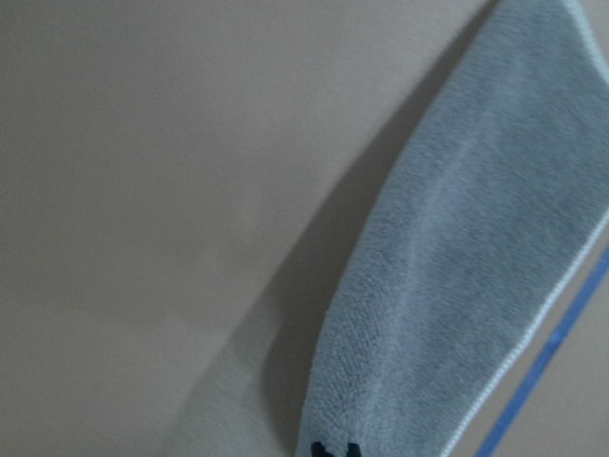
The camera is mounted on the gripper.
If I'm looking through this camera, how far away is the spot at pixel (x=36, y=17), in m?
0.155 m

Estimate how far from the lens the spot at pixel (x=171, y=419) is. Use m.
0.188 m

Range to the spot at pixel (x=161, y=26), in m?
0.166 m

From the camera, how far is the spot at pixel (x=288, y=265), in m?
0.191 m

